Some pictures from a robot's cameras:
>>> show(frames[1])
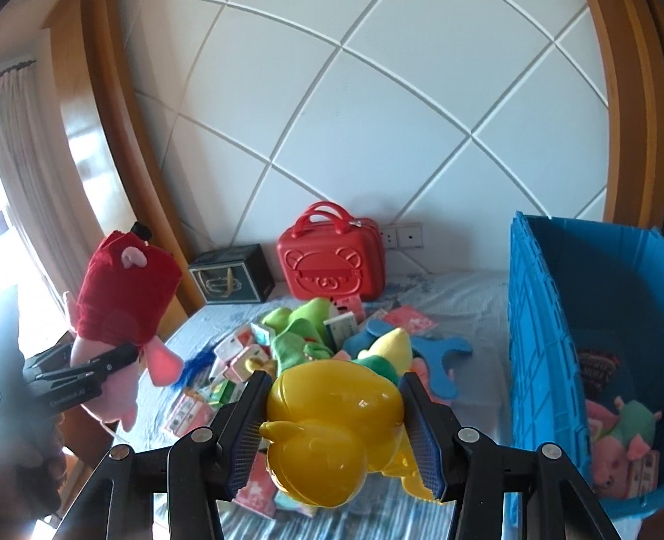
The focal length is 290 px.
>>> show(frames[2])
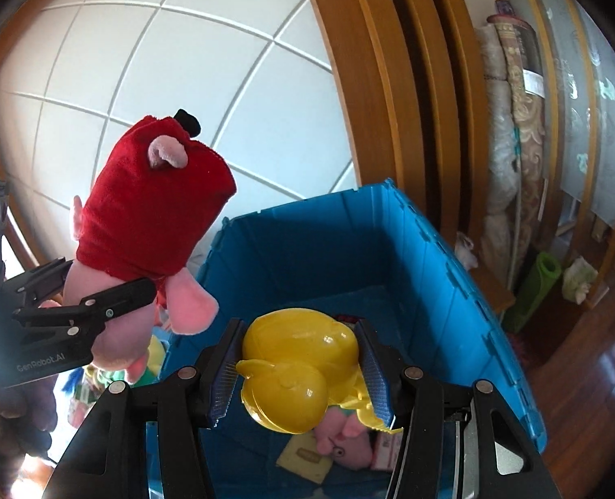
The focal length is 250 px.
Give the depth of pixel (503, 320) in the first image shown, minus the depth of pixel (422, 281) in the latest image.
24.8 centimetres
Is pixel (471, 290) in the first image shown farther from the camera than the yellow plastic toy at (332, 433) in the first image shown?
Yes
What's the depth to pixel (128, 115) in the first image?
77.3 centimetres
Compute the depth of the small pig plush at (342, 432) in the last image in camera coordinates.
33.3 centimetres
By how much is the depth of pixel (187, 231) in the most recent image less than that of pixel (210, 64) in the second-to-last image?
51.2 centimetres
